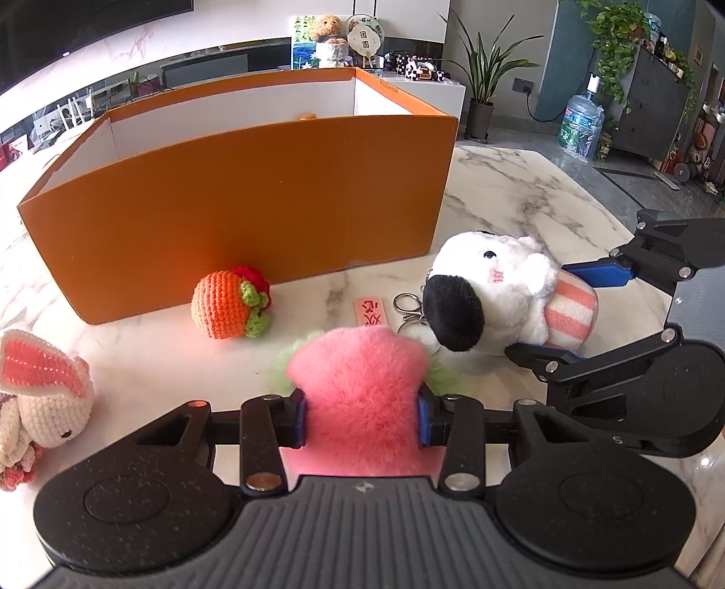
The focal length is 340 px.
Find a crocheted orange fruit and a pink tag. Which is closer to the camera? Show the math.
Crocheted orange fruit: pixel (229, 303), depth ≈ 18.5 cm
Pink tag: pixel (372, 312), depth ≈ 23.3 cm
Compare the depths: 18.5 < 23.3
Answer: crocheted orange fruit
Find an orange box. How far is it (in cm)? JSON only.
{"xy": [254, 204], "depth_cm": 19.0}
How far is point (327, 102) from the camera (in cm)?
34.1
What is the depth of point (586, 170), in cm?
157.5
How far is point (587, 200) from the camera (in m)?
0.392
